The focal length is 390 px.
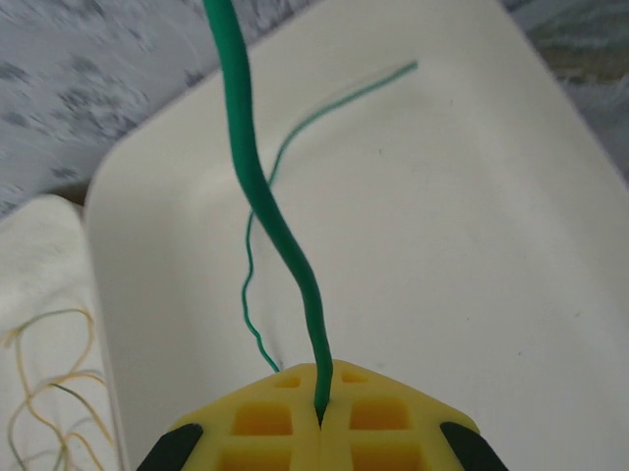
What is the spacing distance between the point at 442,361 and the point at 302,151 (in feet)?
0.53

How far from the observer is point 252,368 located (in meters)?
0.25

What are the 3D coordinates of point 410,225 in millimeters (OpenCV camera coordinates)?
(57, -7, 234)

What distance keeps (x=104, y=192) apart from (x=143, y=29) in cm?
10.7

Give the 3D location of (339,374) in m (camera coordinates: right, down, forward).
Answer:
(0.005, 0.030, 0.082)

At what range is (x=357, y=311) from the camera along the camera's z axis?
0.24 metres

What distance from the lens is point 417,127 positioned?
24.2 cm

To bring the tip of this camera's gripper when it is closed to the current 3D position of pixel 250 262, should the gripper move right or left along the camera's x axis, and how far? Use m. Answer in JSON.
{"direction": "left", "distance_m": 0.047}

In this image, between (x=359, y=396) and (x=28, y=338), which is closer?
(x=359, y=396)

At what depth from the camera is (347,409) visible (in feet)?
0.23

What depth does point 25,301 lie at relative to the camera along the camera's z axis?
1.184 ft

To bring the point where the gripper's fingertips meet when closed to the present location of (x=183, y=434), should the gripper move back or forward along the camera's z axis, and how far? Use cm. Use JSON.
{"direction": "back", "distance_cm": 3.2}

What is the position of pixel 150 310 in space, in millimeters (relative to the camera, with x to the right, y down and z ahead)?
(-107, 48, 248)

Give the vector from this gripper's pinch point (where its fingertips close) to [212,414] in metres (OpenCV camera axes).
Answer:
(-0.019, -0.004, -0.026)

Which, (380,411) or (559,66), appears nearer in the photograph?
(380,411)

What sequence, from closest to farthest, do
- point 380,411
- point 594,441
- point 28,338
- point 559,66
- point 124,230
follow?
point 380,411
point 594,441
point 559,66
point 124,230
point 28,338

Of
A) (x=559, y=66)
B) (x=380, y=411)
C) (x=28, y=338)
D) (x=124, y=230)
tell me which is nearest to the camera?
(x=380, y=411)

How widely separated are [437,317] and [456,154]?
9.7 centimetres

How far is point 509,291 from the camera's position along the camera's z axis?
207 mm

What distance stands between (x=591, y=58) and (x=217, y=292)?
0.27m

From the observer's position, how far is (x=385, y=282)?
233mm

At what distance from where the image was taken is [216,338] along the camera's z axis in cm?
26.7

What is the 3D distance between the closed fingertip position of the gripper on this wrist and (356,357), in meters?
0.15

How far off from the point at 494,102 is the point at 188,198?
205mm

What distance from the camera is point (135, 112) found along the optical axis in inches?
9.02

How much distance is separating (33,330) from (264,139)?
0.29 meters

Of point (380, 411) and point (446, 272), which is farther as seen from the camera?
point (446, 272)
